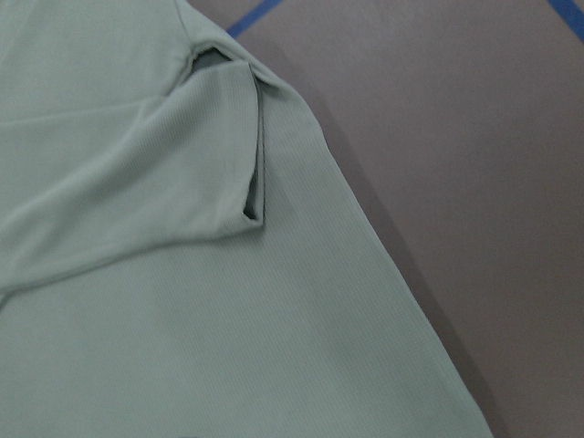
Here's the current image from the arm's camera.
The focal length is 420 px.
- I want to know how far the point at column 66, row 224 is from the camera. Reply in plain English.
- It's 330 millimetres away.
- What's nearer the camera in this picture, the point at column 82, row 311 or the point at column 452, row 406? Reply in plain English.
- Pretty sure it's the point at column 452, row 406.
- Camera-to-point at column 343, row 267 range? Reply in plain English.
- About 259 millimetres.
- What's the depth of the point at column 475, row 193 in this frame? Reply in plain English.
- It's roughly 242 millimetres from the lens.
- The point at column 307, row 331 is how far from the camera? Reply in plain English.
- Depth: 263 millimetres.
- What's the z-distance of the point at column 412, row 20 from the camera? Reply in plain English.
- It's roughly 264 millimetres from the lens.
- How long would a straight line from the point at column 343, row 267 to the point at column 66, row 224 be? Reply in plain English.
- 222 millimetres
